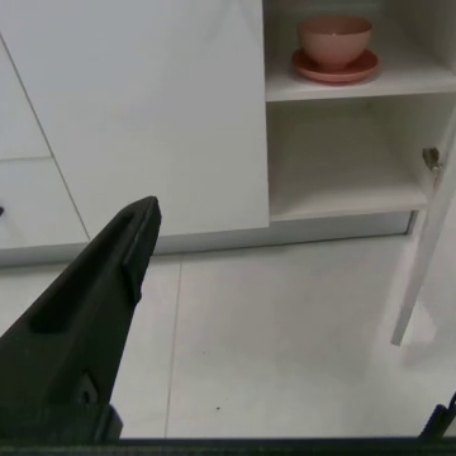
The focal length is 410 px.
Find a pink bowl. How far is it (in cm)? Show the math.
Position in the image: (335, 36)
Edge pixels: (300, 43), (367, 43)
Span in pixels = 367 − 300 = 67 px
Real span ≈ 12.4 cm
Depth = focal length × real span / span in pixels = 410 × 12.4 / 67 = 75.9 cm
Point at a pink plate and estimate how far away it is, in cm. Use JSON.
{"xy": [360, 69], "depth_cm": 77.3}
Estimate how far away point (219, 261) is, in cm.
97.2
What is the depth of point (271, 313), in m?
0.87
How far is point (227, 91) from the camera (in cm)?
70.7
